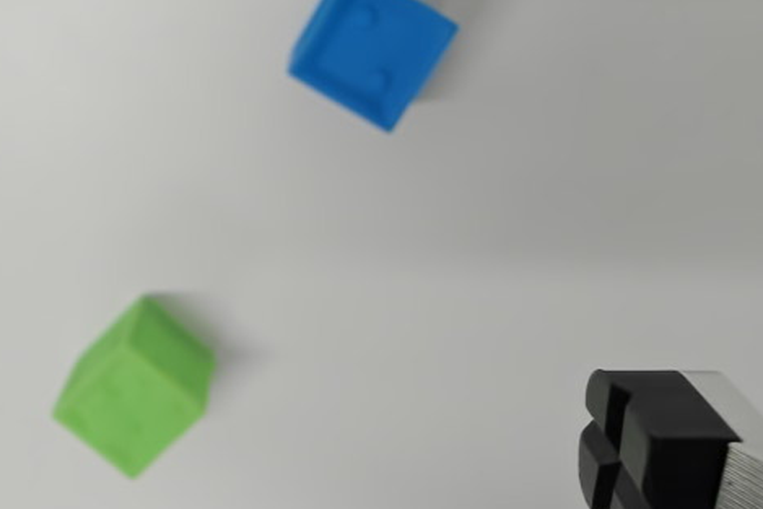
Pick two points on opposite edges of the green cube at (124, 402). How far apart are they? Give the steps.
True span: about 7.6 cm
Endpoints: (87, 443), (192, 332)
Apparent span = sqrt((192 - 87)^2 + (443 - 332)^2) = 153 px
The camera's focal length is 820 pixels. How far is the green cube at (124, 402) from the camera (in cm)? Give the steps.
Depth = focal length * true span / apparent span = 820 * 7.6 / 153 = 40.7 cm
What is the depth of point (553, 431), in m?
0.457
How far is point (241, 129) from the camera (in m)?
0.415
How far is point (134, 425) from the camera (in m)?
0.404
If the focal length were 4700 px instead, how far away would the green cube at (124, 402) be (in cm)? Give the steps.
Depth = focal length * true span / apparent span = 4700 * 7.6 / 153 = 233.5 cm
